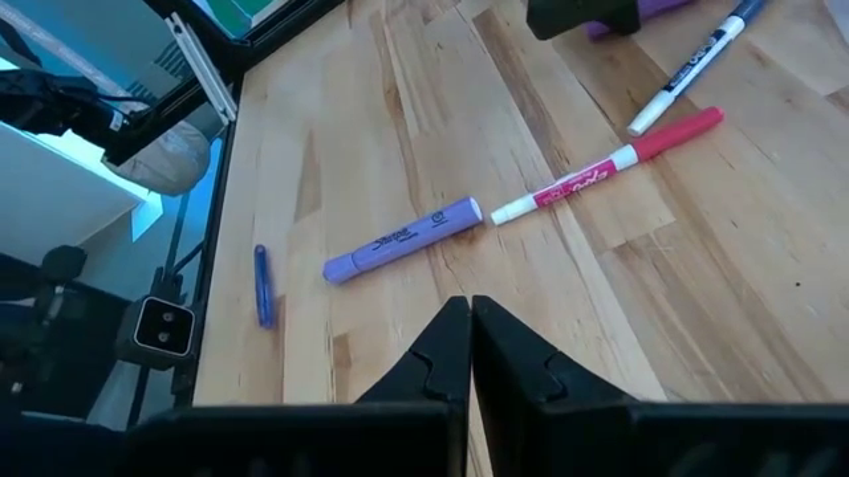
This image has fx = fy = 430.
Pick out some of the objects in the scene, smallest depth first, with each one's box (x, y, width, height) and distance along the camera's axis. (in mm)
- red marker: [491, 107, 233, 118], 239 mm
- blue pen: [627, 0, 138, 136], 250 mm
- purple marker: [324, 197, 159, 88], 273 mm
- blue pen: [253, 245, 22, 84], 349 mm

